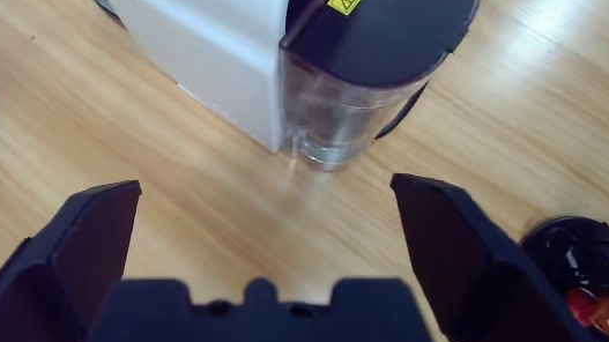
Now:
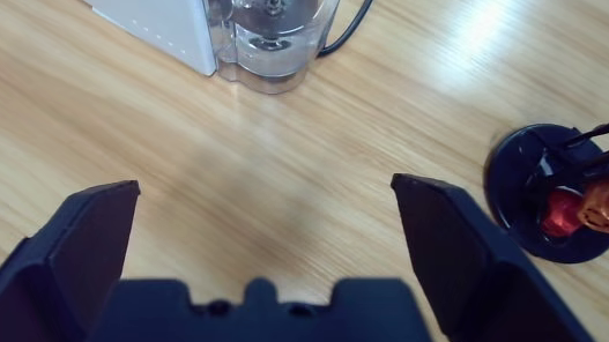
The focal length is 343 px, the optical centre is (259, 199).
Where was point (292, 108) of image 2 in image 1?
[344, 183]
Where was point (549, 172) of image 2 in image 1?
[574, 265]
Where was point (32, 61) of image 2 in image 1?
[127, 129]
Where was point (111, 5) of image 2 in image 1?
[196, 89]
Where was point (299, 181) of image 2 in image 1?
[346, 251]
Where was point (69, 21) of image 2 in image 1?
[158, 93]
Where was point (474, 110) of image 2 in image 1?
[511, 196]
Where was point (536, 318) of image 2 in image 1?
on the gripper
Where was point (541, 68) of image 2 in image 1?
[580, 159]
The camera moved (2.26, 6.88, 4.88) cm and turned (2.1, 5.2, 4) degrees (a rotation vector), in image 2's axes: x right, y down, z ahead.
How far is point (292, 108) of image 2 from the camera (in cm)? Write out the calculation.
Same point in image 1: (344, 183)
Lens distortion: small
Without the rotation = (344, 183) rotated by (-2.1, -5.2, -4) degrees = (311, 191)
Disparity in y = 191 - 108 = 83 px
Pixels from centre = 191 - 199 = -8 px
Depth = (focal length * move down - pixels from centre * move ahead) / disparity = (343 * 6.88 - (-8) * 4.88) / 83 = (2359.84 - (-39.04)) / 83 = 2398.88 / 83 = 28.9 cm
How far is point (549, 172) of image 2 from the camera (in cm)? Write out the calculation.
Same point in image 1: (574, 265)
Lens distortion: small
Without the rotation = (574, 265) rotated by (-2.1, -5.2, -4) degrees = (526, 253)
Disparity in y = 253 - 172 = 81 px
Pixels from centre = 253 - 199 = 54 px
Depth = (focal length * move down - pixels from centre * move ahead) / disparity = (343 * 6.88 - 54 * 4.88) / 81 = (2359.84 - 263.52) / 81 = 2096.32 / 81 = 25.9 cm
